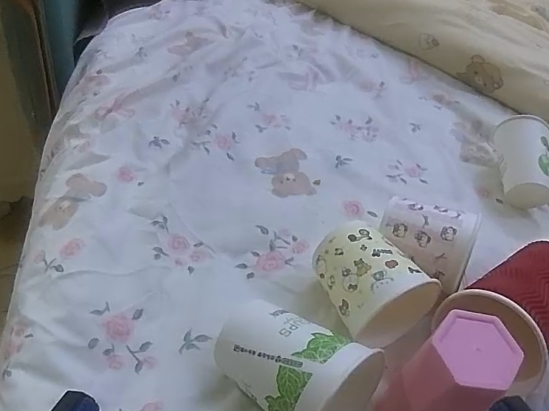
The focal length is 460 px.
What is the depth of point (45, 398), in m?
0.242
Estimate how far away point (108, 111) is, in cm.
43.9
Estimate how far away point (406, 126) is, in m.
0.507
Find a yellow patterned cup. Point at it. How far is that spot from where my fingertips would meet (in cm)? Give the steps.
Where the fingertips would meet: at (290, 386), depth ≈ 13.1 cm
Yellow patterned cup: at (377, 288), depth ≈ 27.4 cm
Forward = object depth - fingertip depth = 27.4 - 13.1 = 14.3 cm
Right of the fingertips ≈ 5.2 cm
Down from the fingertips ≈ -2.2 cm
Distance = sqrt(forward^2 + right^2 + down^2) = sqrt(14.3^2 + 5.2^2 + (-2.2)^2) = 15.4 cm
